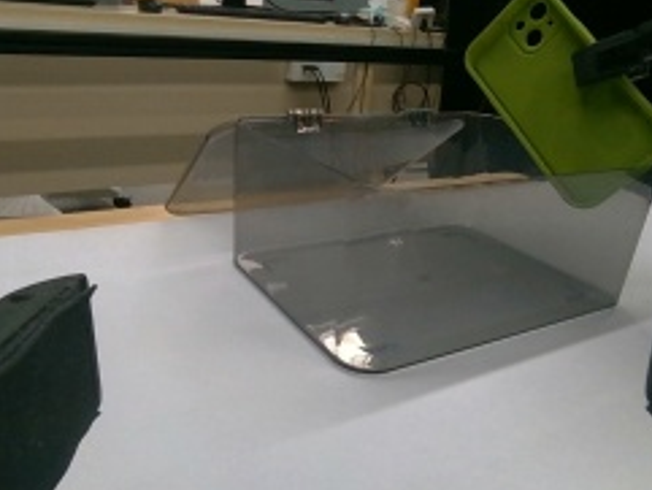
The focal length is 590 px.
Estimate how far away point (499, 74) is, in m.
0.431
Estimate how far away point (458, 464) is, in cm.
24.3
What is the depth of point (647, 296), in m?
0.414
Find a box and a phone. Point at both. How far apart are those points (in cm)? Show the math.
Box: pixel (420, 250), depth ≈ 27.8 cm
Phone: pixel (593, 131), depth ≈ 38.4 cm
Difference in the image plane ≈ 15.6 cm
Depth difference = 38.4 − 27.8 = 10.6 cm
Total distance = √(difference in the image plane² + depth difference²) = √(15.6² + 10.6²) = 18.9 cm
